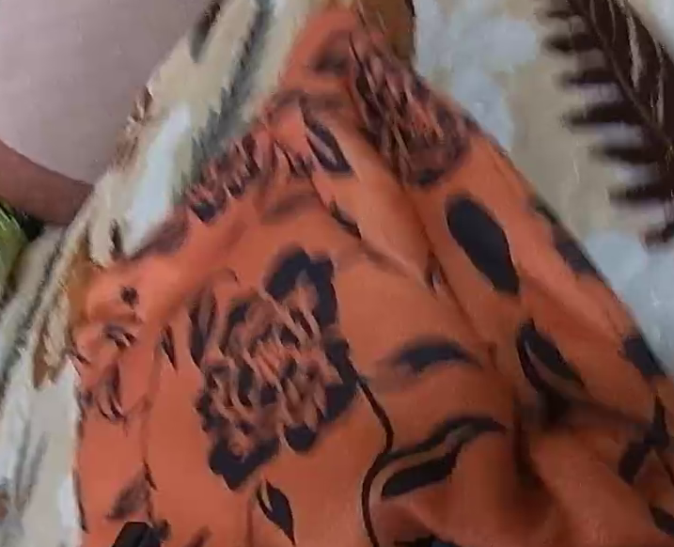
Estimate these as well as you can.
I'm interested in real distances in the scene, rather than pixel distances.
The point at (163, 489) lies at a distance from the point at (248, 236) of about 9.6 cm.
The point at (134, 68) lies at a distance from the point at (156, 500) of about 47.3 cm.
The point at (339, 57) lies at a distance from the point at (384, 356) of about 13.0 cm.
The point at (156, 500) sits 19.1 cm from the camera.
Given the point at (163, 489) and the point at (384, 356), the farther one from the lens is the point at (163, 489).
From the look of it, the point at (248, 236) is 20.1 cm from the camera.
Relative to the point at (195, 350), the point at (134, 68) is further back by 33.0 cm.
